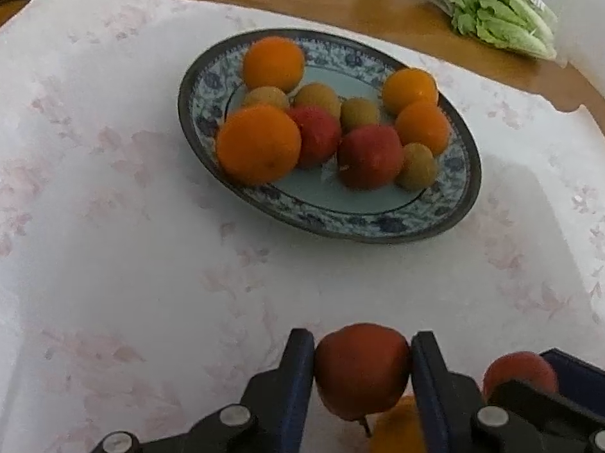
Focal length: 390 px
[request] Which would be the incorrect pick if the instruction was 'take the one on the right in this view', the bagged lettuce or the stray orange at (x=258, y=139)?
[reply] The stray orange.
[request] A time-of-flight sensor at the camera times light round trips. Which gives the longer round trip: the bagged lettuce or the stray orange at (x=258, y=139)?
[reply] The bagged lettuce.
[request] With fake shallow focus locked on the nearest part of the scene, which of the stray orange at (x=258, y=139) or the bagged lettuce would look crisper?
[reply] The stray orange.
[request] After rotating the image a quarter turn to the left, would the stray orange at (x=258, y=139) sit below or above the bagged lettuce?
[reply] Below.
